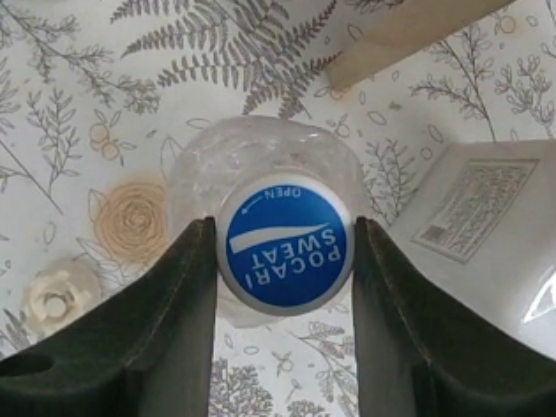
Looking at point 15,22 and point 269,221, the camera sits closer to point 269,221.
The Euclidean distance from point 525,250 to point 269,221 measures 10.8 cm.
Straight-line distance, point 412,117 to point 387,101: 1.5 cm.
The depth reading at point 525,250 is 21.3 cm.
